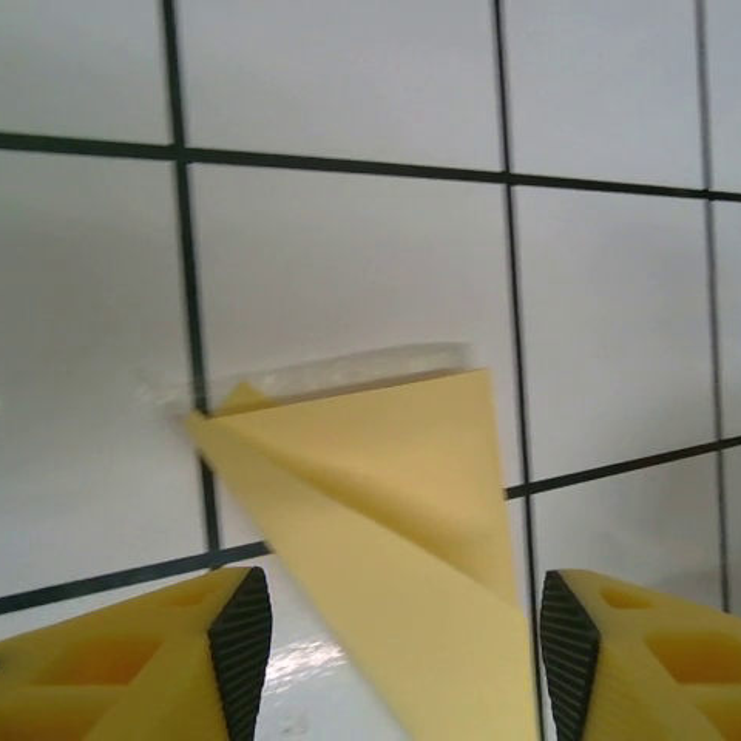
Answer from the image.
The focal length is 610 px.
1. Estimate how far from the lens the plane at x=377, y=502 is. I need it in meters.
0.174 m
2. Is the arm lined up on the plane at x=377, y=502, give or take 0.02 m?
no
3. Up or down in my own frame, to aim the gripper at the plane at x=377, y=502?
down
